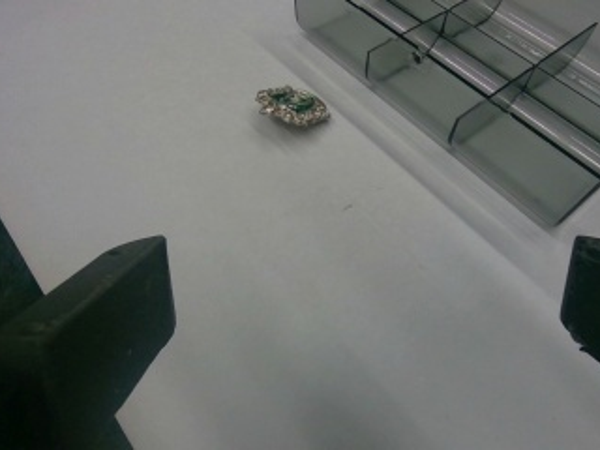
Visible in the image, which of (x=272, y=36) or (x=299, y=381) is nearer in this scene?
(x=299, y=381)

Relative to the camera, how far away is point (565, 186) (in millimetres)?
184

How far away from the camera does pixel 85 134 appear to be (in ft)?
0.699

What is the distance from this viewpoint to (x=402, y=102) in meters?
0.214

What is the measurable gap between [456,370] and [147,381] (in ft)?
0.372

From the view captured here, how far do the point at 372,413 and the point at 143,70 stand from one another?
0.701ft

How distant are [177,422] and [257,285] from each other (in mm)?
56

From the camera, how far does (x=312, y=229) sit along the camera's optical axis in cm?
18.1

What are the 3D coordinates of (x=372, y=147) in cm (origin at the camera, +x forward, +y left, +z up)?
(20.4, -3.7, 3.9)

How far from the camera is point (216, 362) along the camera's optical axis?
0.153m

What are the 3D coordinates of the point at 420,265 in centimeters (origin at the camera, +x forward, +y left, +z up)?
(17.0, -5.2, -1.7)

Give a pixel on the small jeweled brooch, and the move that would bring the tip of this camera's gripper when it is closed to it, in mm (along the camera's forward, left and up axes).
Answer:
(293, 105), offset (96, 20, 67)

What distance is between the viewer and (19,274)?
0.585ft

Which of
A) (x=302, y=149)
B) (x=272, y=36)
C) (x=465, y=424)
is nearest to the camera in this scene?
(x=465, y=424)

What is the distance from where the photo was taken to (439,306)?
16.1cm

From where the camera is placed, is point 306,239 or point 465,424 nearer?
point 465,424

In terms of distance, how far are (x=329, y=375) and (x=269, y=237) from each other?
0.064 meters

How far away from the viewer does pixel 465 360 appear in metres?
0.150
